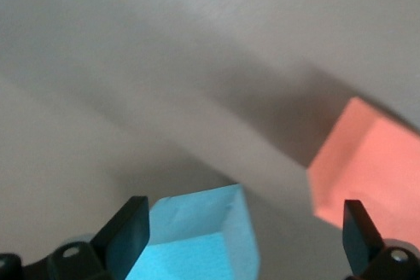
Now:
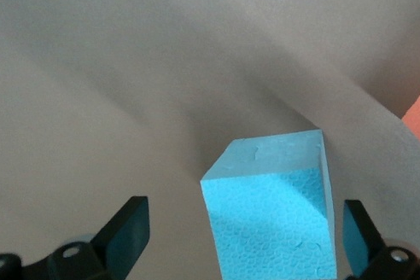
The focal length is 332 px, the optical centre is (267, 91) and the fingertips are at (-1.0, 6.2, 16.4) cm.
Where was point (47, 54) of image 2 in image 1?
out of view
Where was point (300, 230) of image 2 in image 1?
out of view
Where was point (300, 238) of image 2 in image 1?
out of view
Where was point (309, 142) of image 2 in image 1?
[221, 202]
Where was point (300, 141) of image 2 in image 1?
[215, 199]
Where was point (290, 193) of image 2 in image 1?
[200, 258]
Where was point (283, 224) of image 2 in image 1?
out of view
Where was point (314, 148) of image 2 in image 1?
[224, 209]
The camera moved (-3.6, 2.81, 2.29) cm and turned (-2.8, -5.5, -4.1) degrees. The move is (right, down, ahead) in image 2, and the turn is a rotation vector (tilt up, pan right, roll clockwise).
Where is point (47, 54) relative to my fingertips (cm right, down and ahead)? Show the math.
Match in image 1: out of view, so can't triangulate
Estimated depth ≈ 22.3 cm
Right of the camera ≈ -15.0 cm
Down from the camera ≈ -2.5 cm
Offset = (right, down, depth) - fingertips = (-15.0, -2.5, 22.3) - (-1.0, 6.2, 16.4) = (-14.0, -8.7, 5.9) cm
Between the fingers? no
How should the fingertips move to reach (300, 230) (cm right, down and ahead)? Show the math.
Match in image 1: out of view, so can't triangulate
Estimated depth ≈ 15.7 cm
Right of the camera = (x - centre x) × depth / focal length = (300 - 267) × 15.7 / 332 = 1.6 cm
Down from the camera = (y - centre y) × depth / focal length = (230 - 91) × 15.7 / 332 = 6.6 cm
Offset = (right, down, depth) - fingertips = (1.6, 6.6, 15.7) - (-1.0, 6.2, 16.4) = (2.6, 0.4, -0.7) cm
Between the fingers? maybe
